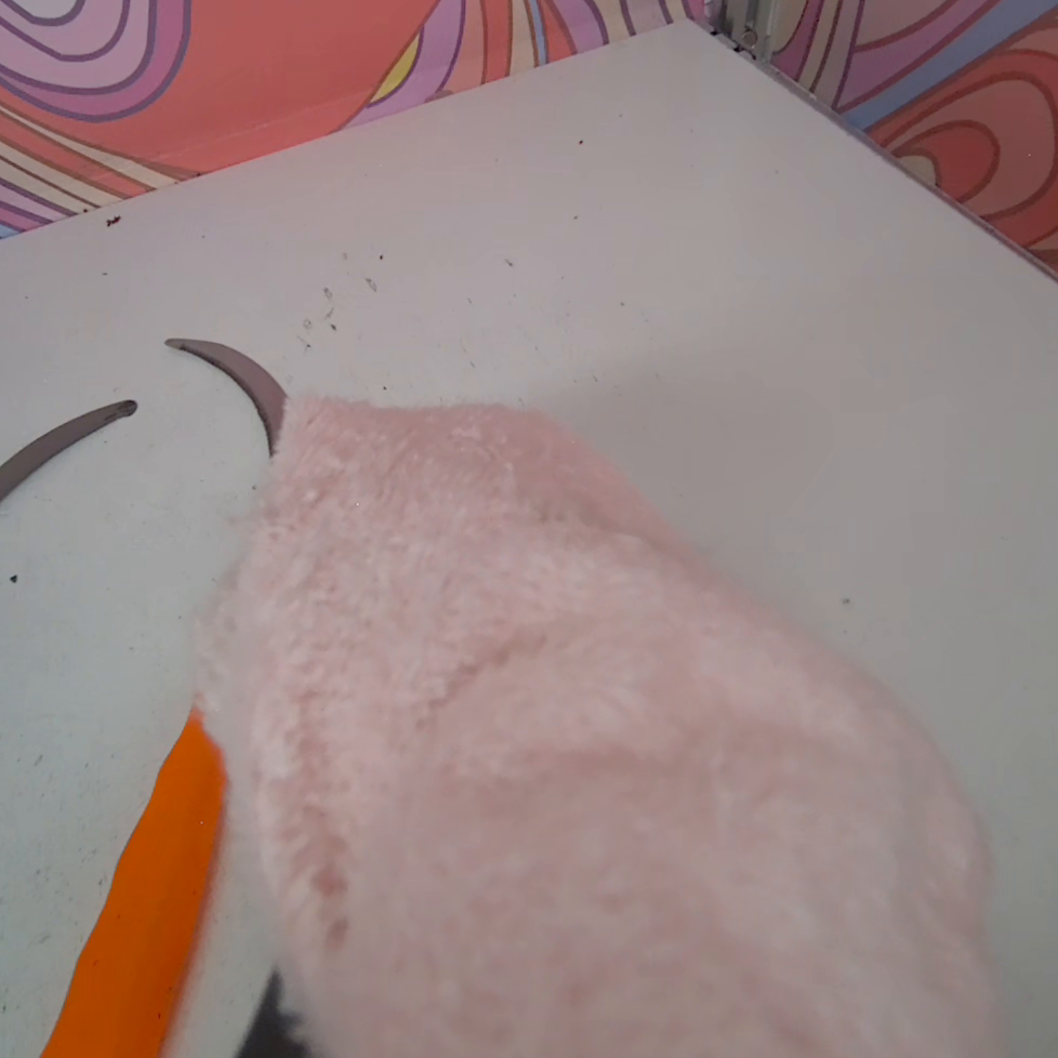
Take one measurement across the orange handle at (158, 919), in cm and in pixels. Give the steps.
Real span ≈ 2.8 cm
Edges: (108, 898), (196, 935)
Span in the image = sqrt((196 - 108)^2 + (935 - 898)^2) = 95 px
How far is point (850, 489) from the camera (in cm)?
27.5
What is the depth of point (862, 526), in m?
0.265
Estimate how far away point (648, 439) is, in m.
0.304
